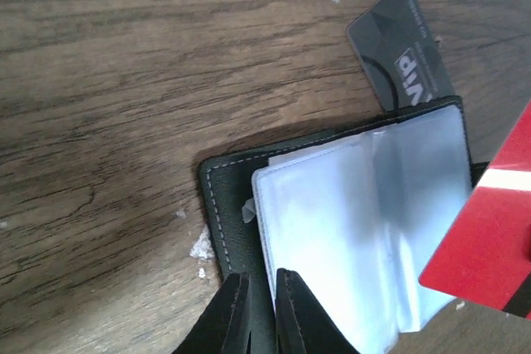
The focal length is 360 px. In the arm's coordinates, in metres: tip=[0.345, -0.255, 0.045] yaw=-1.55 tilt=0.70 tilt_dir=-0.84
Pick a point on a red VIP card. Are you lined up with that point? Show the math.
Red VIP card: pixel (483, 265)
Going straight down, the gripper lands at: (212, 264)
Offset right in the picture ~ 0.083 m
Offset up in the picture ~ -0.003 m
Picture right, in the arm's axes = (cos(yaw), sin(yaw)) = (cos(-1.55), sin(-1.55)) = (0.021, -1.000)
Picture up, in the arm's axes = (-sin(yaw), cos(yaw)) = (1.000, 0.021)
Move = offset right * picture right + offset up * picture up = 0.083 * (0.021, -1.000) + (-0.003) * (1.000, 0.021) = (-0.001, -0.083) m
Goal = tip + move = (0.345, -0.255) + (-0.001, -0.083) = (0.344, -0.338) m
Length of the move = sqrt((-0.001)**2 + (-0.083)**2) = 0.083 m
Lined up (within 0.02 m)? 0.083 >= 0.02, so no
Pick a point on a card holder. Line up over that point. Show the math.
Card holder: pixel (225, 174)
Going straight down, the gripper lands at: (212, 264)
Offset right in the picture ~ 0.003 m
Offset up in the picture ~ 0.031 m
Picture right, in the arm's axes = (cos(yaw), sin(yaw)) = (cos(-1.55), sin(-1.55)) = (0.021, -1.000)
Picture up, in the arm's axes = (-sin(yaw), cos(yaw)) = (1.000, 0.021)
Move = offset right * picture right + offset up * picture up = 0.003 * (0.021, -1.000) + 0.031 * (1.000, 0.021) = (0.031, -0.002) m
Goal = tip + move = (0.345, -0.255) + (0.031, -0.002) = (0.376, -0.257) m
Length of the move = sqrt(0.031**2 + (-0.002)**2) = 0.031 m
Lined up to begin with (within 0.02 m)? 0.031 >= 0.02, so no
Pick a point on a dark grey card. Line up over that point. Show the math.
Dark grey card: pixel (390, 37)
Going straight down, the gripper lands at: (212, 264)
Offset right in the picture ~ 0.091 m
Offset up in the picture ~ 0.093 m
Picture right, in the arm's axes = (cos(yaw), sin(yaw)) = (cos(-1.55), sin(-1.55)) = (0.021, -1.000)
Picture up, in the arm's axes = (-sin(yaw), cos(yaw)) = (1.000, 0.021)
Move = offset right * picture right + offset up * picture up = 0.091 * (0.021, -1.000) + 0.093 * (1.000, 0.021) = (0.095, -0.089) m
Goal = tip + move = (0.345, -0.255) + (0.095, -0.089) = (0.440, -0.344) m
Length of the move = sqrt(0.095**2 + (-0.089)**2) = 0.130 m
Lined up to begin with (within 0.02 m)? 0.130 >= 0.02, so no
